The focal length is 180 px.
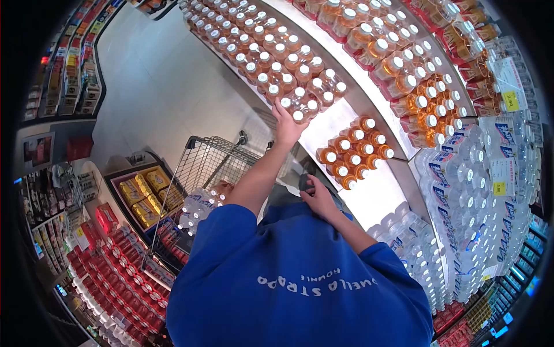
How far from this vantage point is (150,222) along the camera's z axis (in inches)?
38.15

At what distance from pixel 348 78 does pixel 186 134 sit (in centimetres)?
151.8

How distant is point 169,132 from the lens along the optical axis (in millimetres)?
1439

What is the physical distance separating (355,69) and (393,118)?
190 mm

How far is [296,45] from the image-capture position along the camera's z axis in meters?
0.491

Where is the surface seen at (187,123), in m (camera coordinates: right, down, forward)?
(-0.899, -0.545, 1.438)

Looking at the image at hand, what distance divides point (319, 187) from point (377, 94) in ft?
1.120

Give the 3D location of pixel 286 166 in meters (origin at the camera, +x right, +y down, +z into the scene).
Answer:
(0.028, -0.121, 1.467)

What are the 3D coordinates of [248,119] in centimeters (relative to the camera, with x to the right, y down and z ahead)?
(-29.2, -51.2, 140.0)

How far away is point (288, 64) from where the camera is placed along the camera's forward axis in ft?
1.676

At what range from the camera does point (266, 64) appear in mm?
508

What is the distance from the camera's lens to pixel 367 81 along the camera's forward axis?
0.426 metres

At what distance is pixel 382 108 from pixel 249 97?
1190 millimetres

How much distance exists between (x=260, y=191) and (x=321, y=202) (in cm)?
18.5

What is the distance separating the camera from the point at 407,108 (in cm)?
36.0

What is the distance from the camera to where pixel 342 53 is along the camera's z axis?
41.0 centimetres

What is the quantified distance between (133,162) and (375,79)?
1841 mm

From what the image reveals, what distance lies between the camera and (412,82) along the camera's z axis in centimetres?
29.9
